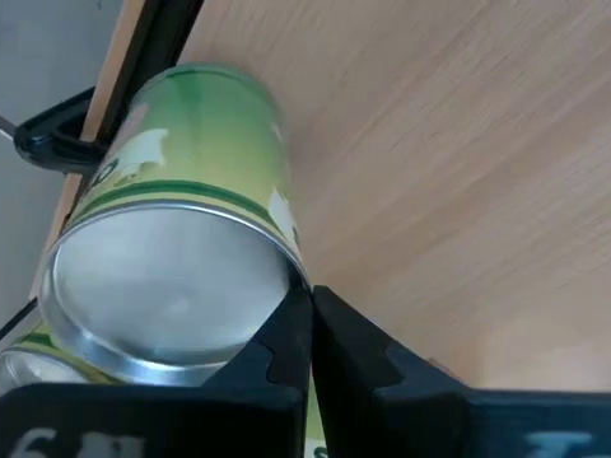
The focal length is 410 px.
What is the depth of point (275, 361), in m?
0.065
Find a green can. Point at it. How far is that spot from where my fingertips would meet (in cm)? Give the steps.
Where the fingertips would meet: pixel (307, 305), depth ≈ 11.0 cm
Green can: pixel (173, 271), depth ≈ 11.4 cm
Forward = object depth - fingertip depth = 11.4 - 11.0 = 0.4 cm
Right of the fingertips ≈ -3.7 cm
Down from the fingertips ≈ -0.8 cm
Distance = sqrt(forward^2 + right^2 + down^2) = sqrt(0.4^2 + (-3.7)^2 + (-0.8)^2) = 3.8 cm
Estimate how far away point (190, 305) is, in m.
0.119
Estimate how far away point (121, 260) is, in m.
0.112
